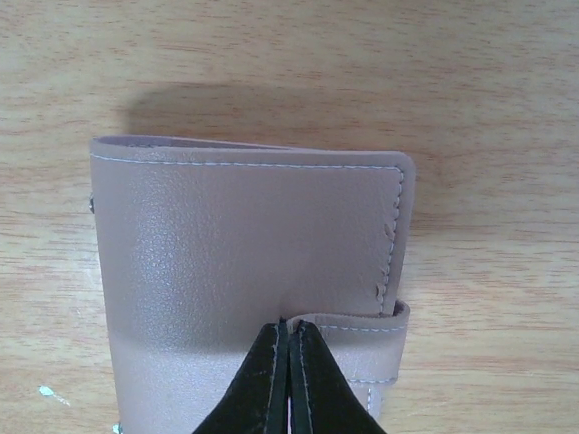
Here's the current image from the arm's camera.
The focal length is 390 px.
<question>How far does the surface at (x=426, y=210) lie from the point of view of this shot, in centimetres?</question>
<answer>The camera is 10.8 centimetres from the surface at (x=426, y=210).</answer>
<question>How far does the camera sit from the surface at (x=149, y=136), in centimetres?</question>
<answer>Approximately 10.0 centimetres.</answer>
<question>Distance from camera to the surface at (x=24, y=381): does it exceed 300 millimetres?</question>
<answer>No</answer>
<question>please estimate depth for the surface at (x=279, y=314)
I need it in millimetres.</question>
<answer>Somewhere near 105 millimetres.</answer>
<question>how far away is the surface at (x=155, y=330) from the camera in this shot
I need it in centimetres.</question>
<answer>Close to 10.6 centimetres.</answer>
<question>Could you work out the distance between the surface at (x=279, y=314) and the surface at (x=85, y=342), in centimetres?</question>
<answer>About 6.8 centimetres, straight-line.</answer>
